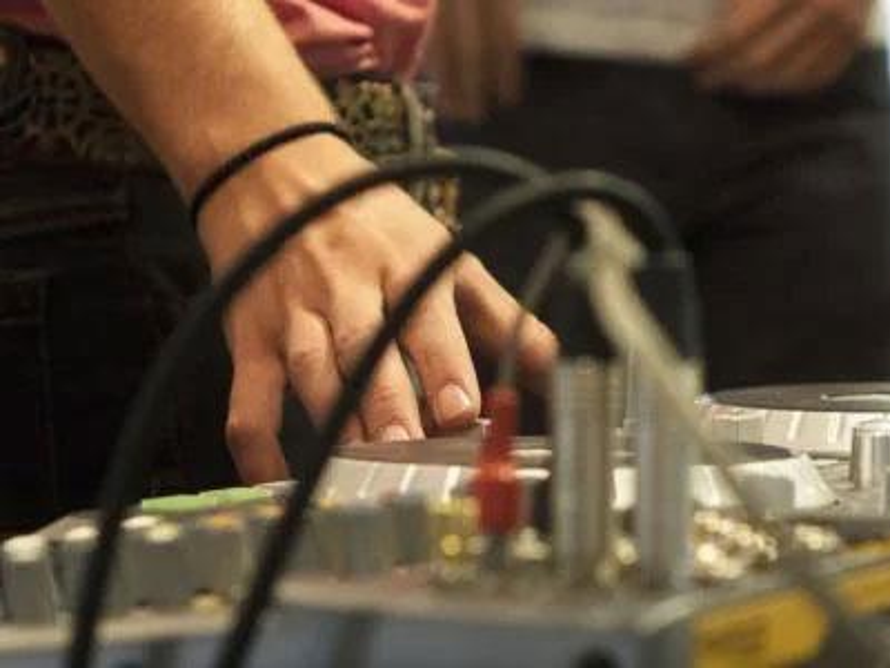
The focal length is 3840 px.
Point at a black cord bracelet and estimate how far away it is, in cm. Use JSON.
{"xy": [256, 154], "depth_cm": 142.7}
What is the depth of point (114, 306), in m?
1.579
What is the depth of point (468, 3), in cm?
217.0
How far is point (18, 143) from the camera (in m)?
1.540
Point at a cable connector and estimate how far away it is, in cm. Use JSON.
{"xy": [499, 466], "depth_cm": 106.9}
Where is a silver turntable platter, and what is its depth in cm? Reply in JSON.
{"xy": [886, 401], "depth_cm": 145.8}
